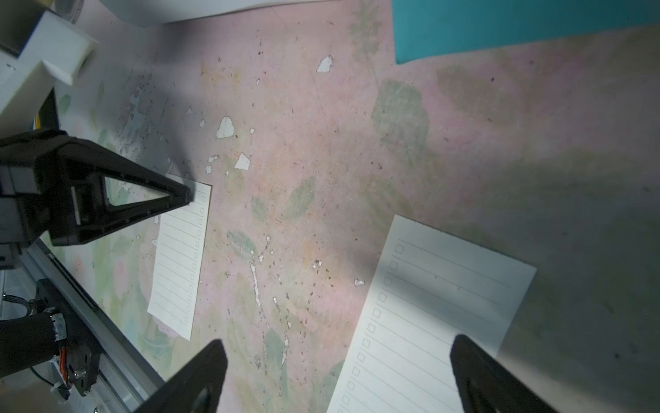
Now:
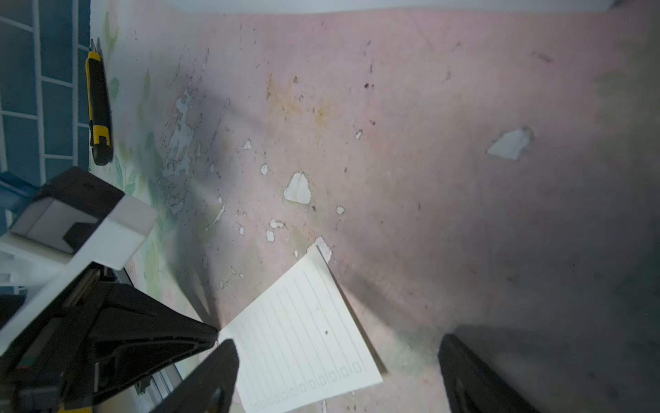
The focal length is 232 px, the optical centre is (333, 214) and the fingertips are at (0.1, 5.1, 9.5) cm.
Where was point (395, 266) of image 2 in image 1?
[285, 151]
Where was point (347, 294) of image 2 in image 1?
[261, 183]
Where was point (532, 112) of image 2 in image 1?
[330, 47]
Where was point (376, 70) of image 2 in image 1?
[263, 43]
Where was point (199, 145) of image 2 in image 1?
[150, 124]
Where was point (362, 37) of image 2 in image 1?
[254, 28]
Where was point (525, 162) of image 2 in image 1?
[331, 71]
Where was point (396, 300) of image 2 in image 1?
[288, 172]
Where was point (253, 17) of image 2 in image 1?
[190, 26]
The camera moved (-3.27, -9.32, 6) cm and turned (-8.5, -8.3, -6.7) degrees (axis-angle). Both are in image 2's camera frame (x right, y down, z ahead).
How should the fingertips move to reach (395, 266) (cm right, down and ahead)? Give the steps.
Match in image 1: (285, 151)
Lens distortion: small
Corrected for the turn = (285, 151) rotated by (8.5, 8.3, 6.7) degrees = (328, 110)
Shift in y = 110 − 266 = -156 px
Pixels from centre = 110 − 214 = -104 px
Depth = (focal length × move down − pixels from centre × move ahead) ÷ shift = (232 × (-9.32) − (-104) × 6) ÷ (-156) = (-2162.24 − (-624)) ÷ (-156) = -1538.24 ÷ (-156) = 9.9 cm
Right of the camera = (x − centre x) × depth ÷ focal length = (395 − 333) × 9.9 ÷ 232 = 2.6 cm
Down from the camera = (y − centre y) × depth ÷ focal length = (266 − 214) × 9.9 ÷ 232 = 2.2 cm
From the fingertips = (right, down, depth) − fingertips = (2.6, 2.2, 9.9) − (0.1, 5.1, 9.5) = (2.5, -2.9, 0.4) cm
Between the fingers? no
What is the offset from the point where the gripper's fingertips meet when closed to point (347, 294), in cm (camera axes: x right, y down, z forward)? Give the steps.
Match in image 1: (261, 183)
Lens distortion: small
Corrected for the turn = (261, 183) rotated by (8.5, 8.3, 6.7) degrees = (301, 142)
Shift in y = 142 − 294 = -152 px
Pixels from centre = 142 − 214 = -72 px
Depth = (focal length × move down − pixels from centre × move ahead) ÷ shift = (232 × (-9.32) − (-72) × 6) ÷ (-152) = (-2162.24 − (-432)) ÷ (-152) = -1730.24 ÷ (-152) = 11.4 cm
Right of the camera ≈ 0.7 cm
Down from the camera ≈ 3.7 cm
From the fingertips = (right, down, depth) − fingertips = (0.7, 3.7, 11.4) − (0.1, 5.1, 9.5) = (0.6, -1.4, 1.9) cm
Between the fingers? no
